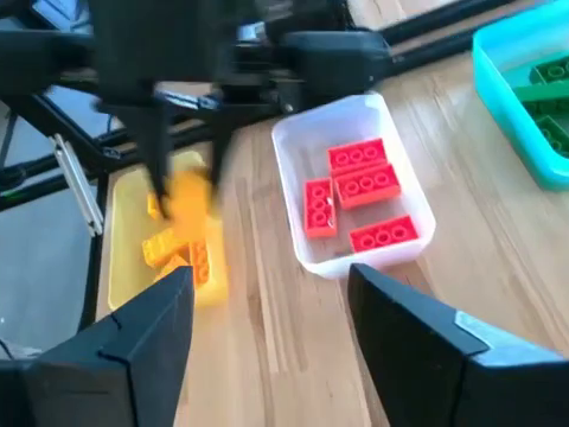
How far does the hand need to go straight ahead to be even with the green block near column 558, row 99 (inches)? 11.9 in.
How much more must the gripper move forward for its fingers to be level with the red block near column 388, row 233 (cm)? 25.3 cm.
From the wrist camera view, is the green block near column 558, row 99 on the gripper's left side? No.
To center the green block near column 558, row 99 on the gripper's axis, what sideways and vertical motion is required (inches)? 12.2 in to the right, 1.2 in up.
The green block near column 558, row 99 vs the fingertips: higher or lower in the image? Higher.
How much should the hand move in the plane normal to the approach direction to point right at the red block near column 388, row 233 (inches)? 5.4 in to the right, 3.7 in down.
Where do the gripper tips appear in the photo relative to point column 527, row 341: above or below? Above.
